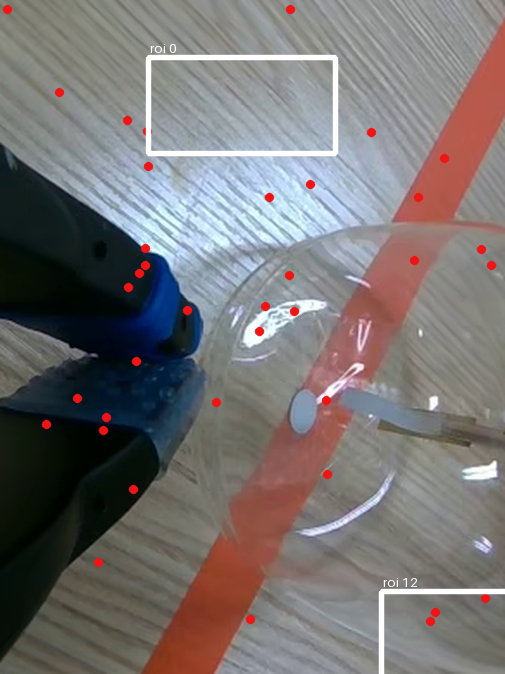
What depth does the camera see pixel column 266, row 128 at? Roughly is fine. The depth is 7 inches.
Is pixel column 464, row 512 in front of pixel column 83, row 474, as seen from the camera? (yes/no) No
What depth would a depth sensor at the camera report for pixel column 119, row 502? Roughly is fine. Roughly 4 inches.
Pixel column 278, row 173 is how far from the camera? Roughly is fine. It's 7 inches away.
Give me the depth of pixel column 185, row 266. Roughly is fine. The depth is 7 inches.
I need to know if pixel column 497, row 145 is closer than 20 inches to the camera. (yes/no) Yes
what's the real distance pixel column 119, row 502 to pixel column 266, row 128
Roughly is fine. About 4 inches.
